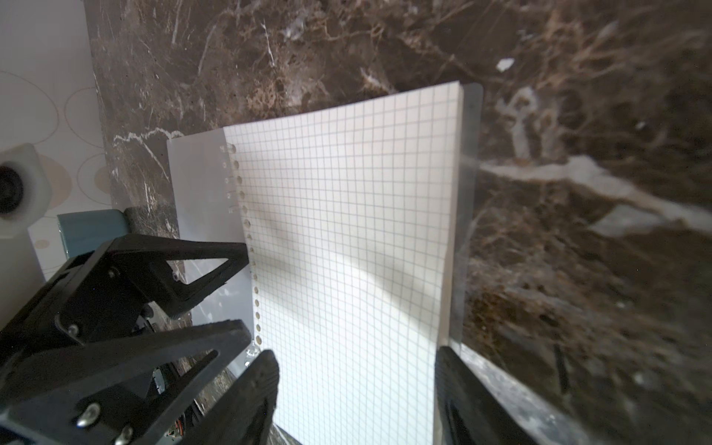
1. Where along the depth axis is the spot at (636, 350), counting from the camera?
7.2 cm, roughly.
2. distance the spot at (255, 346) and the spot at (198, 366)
It's about 8.5 cm.
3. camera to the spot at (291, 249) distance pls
It's 15.7 cm away.
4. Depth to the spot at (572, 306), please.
8.0 cm or so.
